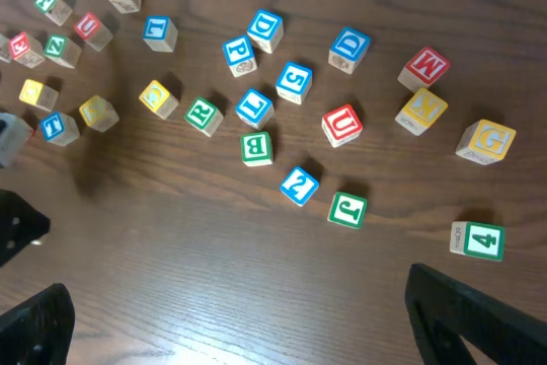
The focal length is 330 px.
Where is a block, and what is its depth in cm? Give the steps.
Location: (488, 137)
Opposite edges: (478, 162), (493, 123)
Apparent span = √((493 - 478)² + (162 - 123)²) = 42 px
True span ≈ 3.8 cm
Distance from the camera = focal length × true span / apparent span = 330 × 3.8 / 42 = 29.9 cm
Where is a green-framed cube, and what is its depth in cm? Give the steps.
Location: (346, 214)
Opposite edges: (333, 206), (365, 215)
Apparent span = √((365 - 333)² + (215 - 206)²) = 33 px
True span ≈ 3.1 cm
Distance from the camera = focal length × true span / apparent span = 330 × 3.1 / 33 = 31.0 cm
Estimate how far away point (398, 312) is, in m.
0.324
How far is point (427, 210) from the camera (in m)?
0.329
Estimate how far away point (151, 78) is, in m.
0.424
